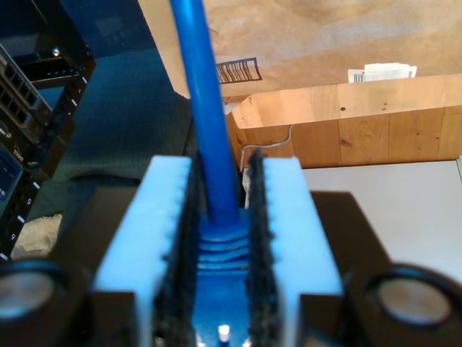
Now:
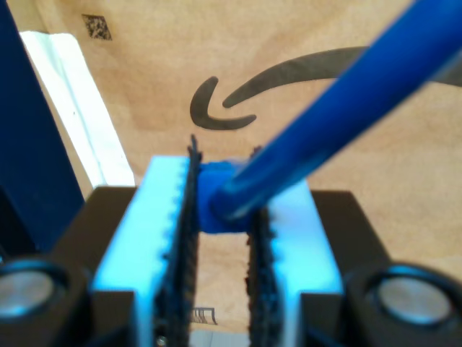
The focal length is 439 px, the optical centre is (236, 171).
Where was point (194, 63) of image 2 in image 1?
out of view
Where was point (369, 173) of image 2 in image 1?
out of view
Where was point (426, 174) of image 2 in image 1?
out of view
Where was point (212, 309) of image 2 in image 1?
[254, 58]
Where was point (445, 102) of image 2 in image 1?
out of view
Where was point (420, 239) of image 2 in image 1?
out of view
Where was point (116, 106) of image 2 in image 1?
out of view
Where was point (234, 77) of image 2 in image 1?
out of view
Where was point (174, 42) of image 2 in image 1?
out of view
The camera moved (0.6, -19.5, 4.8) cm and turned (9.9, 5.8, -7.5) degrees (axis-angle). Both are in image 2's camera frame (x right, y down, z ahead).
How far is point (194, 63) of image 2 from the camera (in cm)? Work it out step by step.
In image 1: out of view, so can't triangulate
Estimated depth: about 31.3 cm
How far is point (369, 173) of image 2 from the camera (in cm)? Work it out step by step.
In image 1: out of view, so can't triangulate
Estimated depth: about 35.4 cm
